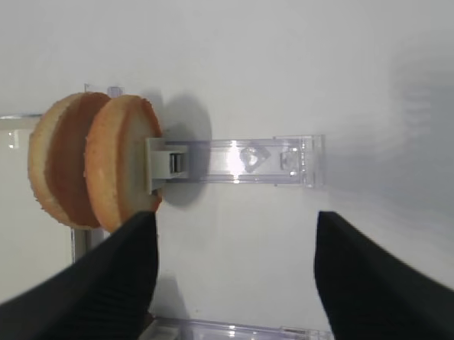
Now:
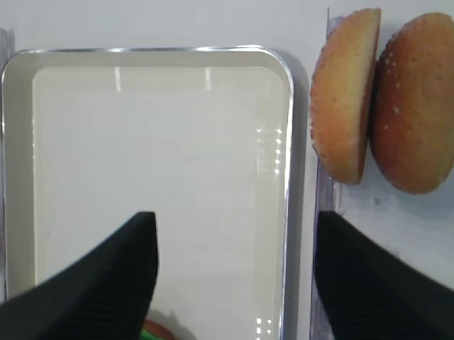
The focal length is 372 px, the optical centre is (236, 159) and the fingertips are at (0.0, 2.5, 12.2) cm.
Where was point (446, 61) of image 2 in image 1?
[101, 139]
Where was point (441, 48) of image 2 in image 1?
[100, 129]
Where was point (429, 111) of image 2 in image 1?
[91, 175]
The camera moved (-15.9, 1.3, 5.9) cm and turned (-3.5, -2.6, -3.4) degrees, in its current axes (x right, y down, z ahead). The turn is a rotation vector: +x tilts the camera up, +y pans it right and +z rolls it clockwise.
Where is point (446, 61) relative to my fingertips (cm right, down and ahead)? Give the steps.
In image 1: (101, 139)
Lens distortion: small
Corrected for the turn = (101, 139) rotated by (3.5, 2.6, 3.4) degrees = (121, 109)
Parallax in x = 121 − 446 = -325 px
Pixels from centre = 121 − 236 = -115 px
Depth = (focal length × move right − pixels from centre × move ahead) / parallax = (372 × (-15.9) − (-115) × 5.9) / (-325) = (-5914.8 − (-678.5)) / (-325) = -5236.3 / (-325) = 16.1 cm
Right of the camera = (x − centre x) × depth / focal length = (446 − 236) × 16.1 / 372 = 9.1 cm
Down from the camera = (y − centre y) × depth / focal length = (61 − 159) × 16.1 / 372 = -4.2 cm
Offset = (right, down, depth) − fingertips = (9.1, -4.2, 16.1) − (0.0, 2.5, 12.2) = (9.1, -6.7, 3.9) cm
Would the fingertips close on that exact spot? no
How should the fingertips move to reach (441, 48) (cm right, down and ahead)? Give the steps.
In image 1: (100, 129)
Lens distortion: small
Corrected for the turn = (100, 129) rotated by (3.5, 2.6, 3.4) degrees = (121, 99)
Parallax in x = 121 − 441 = -320 px
Pixels from centre = 121 − 236 = -115 px
Depth = (focal length × move right − pixels from centre × move ahead) / parallax = (372 × (-15.9) − (-115) × 5.9) / (-320) = (-5914.8 − (-678.5)) / (-320) = -5236.3 / (-320) = 16.4 cm
Right of the camera = (x − centre x) × depth / focal length = (441 − 236) × 16.4 / 372 = 9.0 cm
Down from the camera = (y − centre y) × depth / focal length = (48 − 159) × 16.4 / 372 = -4.9 cm
Offset = (right, down, depth) − fingertips = (9.0, -4.9, 16.4) − (0.0, 2.5, 12.2) = (9.0, -7.4, 4.2) cm
Would the fingertips close on that exact spot? no
